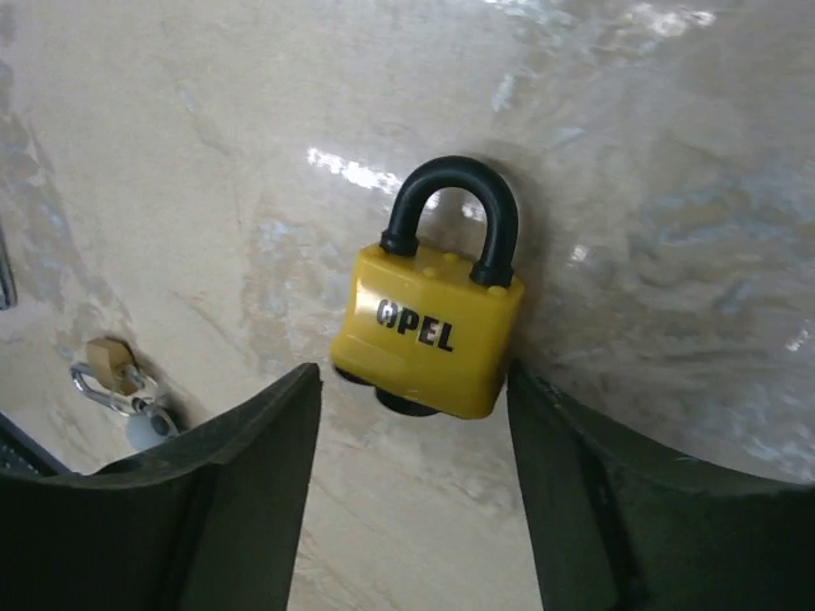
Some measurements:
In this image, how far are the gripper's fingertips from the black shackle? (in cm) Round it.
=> 6 cm
